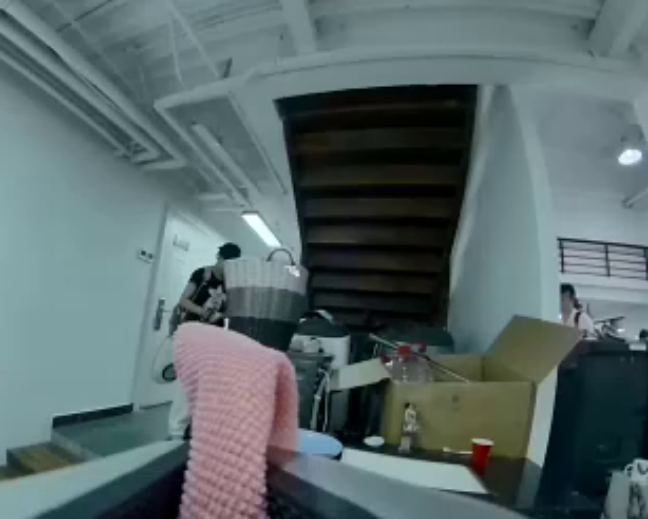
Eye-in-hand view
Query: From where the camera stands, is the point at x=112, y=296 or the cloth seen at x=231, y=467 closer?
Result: cloth seen at x=231, y=467
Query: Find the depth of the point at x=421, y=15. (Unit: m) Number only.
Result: 1.61
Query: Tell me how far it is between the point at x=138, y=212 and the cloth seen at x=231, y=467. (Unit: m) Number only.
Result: 2.92
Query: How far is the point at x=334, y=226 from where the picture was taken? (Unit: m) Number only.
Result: 2.88
